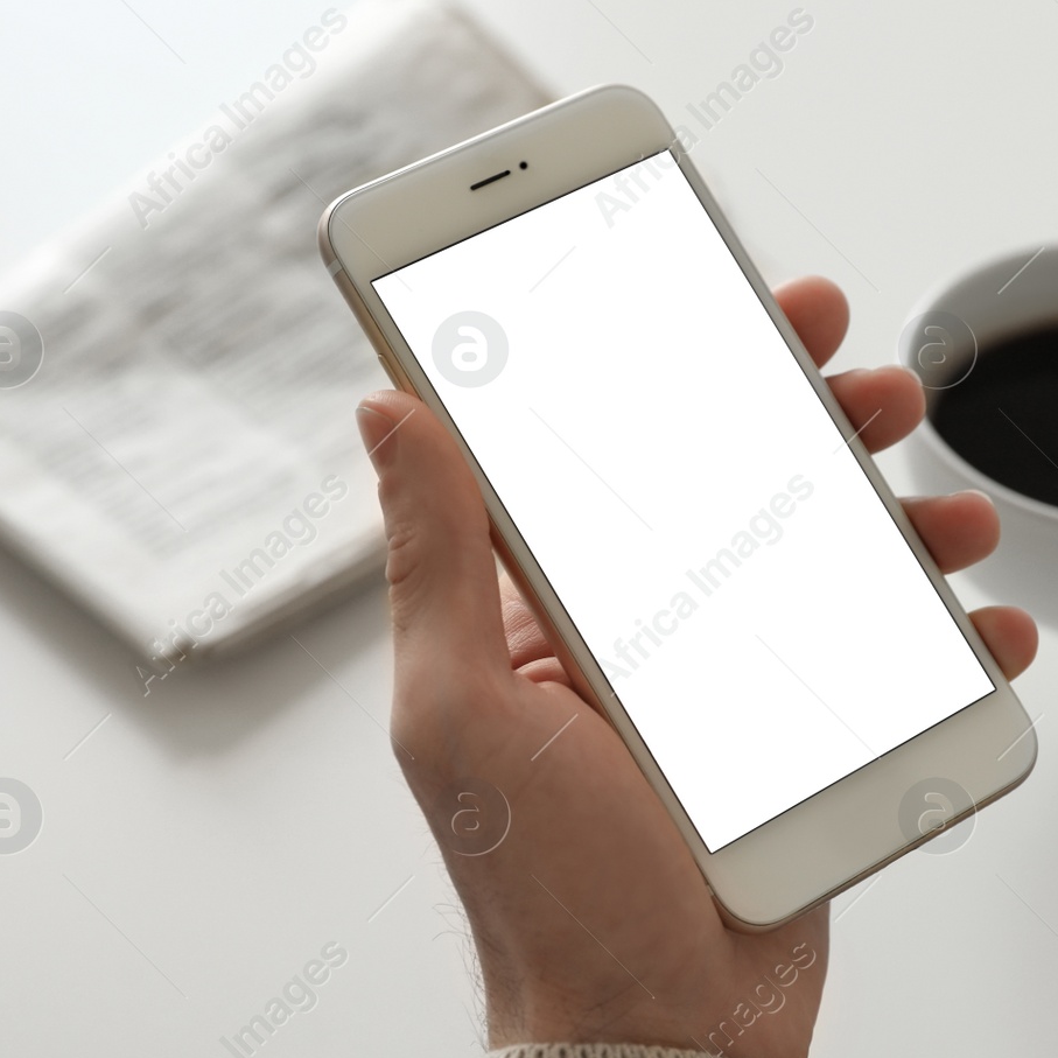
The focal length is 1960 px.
true distance the folded newspaper near (197, 350) to the smartphone near (685, 497):
5.3 inches
true distance the point at (733, 570) to the point at (1010, 71):
7.8 inches
true distance the point at (442, 261) to the point at (696, 864):
5.2 inches
distance camera to the smartphone:
16.1 inches
the folded newspaper range from camera:
18.4 inches
closest to lens, the point at (442, 261) or the point at (1010, 71):
the point at (442, 261)
range to the point at (733, 570):
16.1 inches
